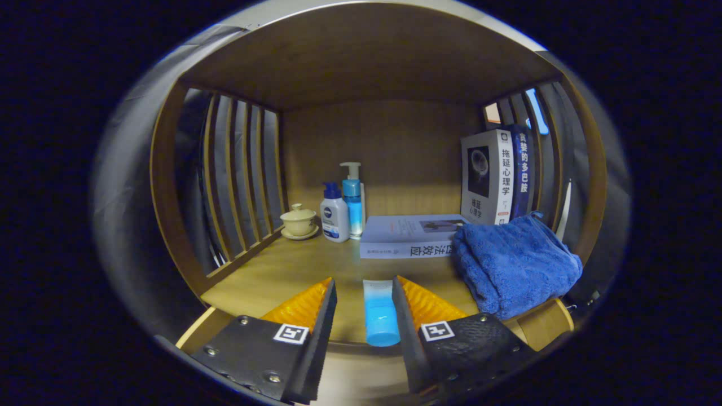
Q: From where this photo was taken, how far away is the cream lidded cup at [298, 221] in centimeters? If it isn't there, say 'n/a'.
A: Somewhere near 38.0 cm.
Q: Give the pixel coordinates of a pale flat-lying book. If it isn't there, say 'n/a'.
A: [409, 237]
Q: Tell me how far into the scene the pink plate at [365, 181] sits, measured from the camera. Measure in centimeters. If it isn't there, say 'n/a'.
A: n/a
